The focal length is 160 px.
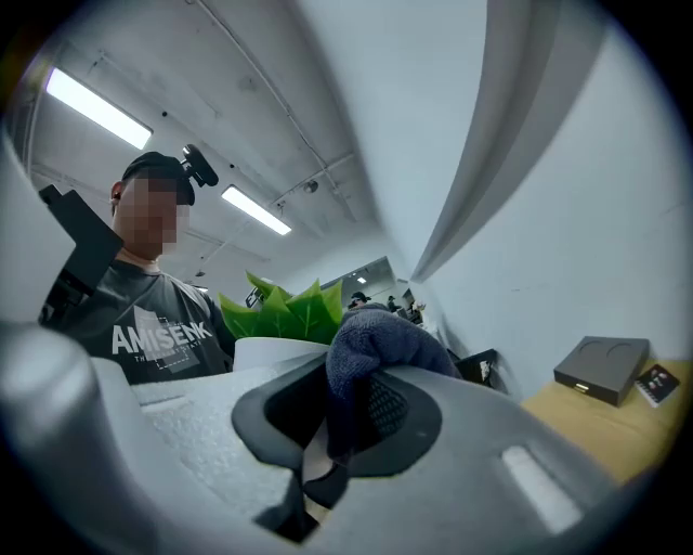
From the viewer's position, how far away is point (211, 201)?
6.273 ft

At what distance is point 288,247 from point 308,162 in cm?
221.6

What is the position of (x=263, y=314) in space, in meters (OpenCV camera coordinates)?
(-0.073, 0.036, 0.137)

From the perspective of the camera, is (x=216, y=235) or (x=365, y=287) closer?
(x=216, y=235)

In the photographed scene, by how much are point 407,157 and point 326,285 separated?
291.8cm

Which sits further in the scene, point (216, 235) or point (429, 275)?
point (216, 235)

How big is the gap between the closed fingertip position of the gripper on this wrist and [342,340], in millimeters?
31

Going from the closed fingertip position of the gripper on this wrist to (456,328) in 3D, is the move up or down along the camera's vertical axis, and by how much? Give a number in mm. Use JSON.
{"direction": "down", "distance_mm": 578}

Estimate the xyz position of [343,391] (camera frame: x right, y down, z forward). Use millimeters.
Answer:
(0, 62, 76)

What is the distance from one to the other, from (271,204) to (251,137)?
97.5 centimetres

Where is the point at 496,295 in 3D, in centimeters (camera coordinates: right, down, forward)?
(84.4, 11.5, 71.0)

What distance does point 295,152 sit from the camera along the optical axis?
1.797 m

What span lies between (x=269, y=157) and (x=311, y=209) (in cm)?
120.5

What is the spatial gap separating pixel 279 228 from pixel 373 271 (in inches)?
167.43

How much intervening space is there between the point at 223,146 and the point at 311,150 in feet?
3.500

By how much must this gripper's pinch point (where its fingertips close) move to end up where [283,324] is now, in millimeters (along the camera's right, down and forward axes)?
(-47, -9, 31)

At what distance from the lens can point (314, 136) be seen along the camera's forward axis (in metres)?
1.527

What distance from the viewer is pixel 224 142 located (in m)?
1.320

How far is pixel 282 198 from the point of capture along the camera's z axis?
219.3cm

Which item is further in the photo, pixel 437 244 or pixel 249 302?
pixel 437 244

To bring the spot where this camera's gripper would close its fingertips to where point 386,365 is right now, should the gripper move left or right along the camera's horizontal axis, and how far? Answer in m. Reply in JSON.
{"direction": "right", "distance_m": 0.029}

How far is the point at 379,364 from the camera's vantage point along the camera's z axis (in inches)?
3.12

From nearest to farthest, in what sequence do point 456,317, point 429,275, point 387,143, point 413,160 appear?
point 413,160, point 387,143, point 456,317, point 429,275

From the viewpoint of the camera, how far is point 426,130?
446 millimetres

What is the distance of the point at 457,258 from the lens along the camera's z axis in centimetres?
103.6

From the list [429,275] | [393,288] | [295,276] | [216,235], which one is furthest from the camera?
[393,288]

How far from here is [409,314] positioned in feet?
12.371
